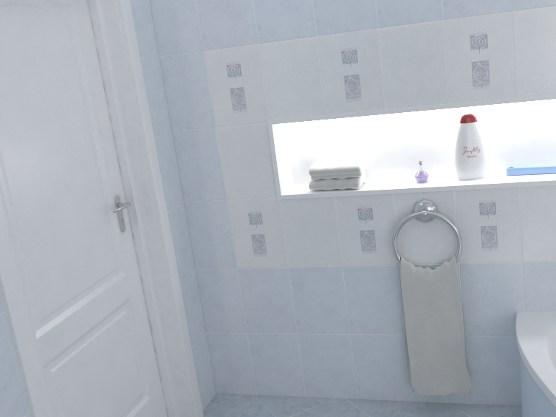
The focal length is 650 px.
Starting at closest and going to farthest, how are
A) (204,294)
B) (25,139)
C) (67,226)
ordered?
(25,139) → (67,226) → (204,294)

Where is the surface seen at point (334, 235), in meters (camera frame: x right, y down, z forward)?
(0.25, 0.12, 2.88)

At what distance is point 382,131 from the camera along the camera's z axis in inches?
114

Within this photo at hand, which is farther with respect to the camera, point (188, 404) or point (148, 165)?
point (188, 404)

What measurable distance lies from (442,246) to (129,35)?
1.55 meters

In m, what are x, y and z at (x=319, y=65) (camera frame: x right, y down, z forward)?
(0.17, -0.59, 2.70)

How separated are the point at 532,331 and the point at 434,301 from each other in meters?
0.41

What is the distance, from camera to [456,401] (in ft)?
9.61

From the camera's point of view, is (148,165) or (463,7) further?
(148,165)

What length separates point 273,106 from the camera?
9.21ft

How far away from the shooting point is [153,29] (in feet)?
9.41

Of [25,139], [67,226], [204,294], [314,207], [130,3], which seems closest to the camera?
[25,139]

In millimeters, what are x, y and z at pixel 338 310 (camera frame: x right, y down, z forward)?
(276, 464, 2978)

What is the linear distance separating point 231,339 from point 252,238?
21.6 inches

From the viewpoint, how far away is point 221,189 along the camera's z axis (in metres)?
2.99

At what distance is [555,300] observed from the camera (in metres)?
2.67

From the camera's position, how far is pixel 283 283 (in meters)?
3.03

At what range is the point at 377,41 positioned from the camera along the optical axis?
8.55 feet

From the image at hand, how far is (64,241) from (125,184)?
1.49ft

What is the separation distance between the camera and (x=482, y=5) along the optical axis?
96.7 inches

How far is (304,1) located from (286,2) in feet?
0.26

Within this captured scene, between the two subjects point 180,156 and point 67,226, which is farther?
point 180,156

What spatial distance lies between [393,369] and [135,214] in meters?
1.35
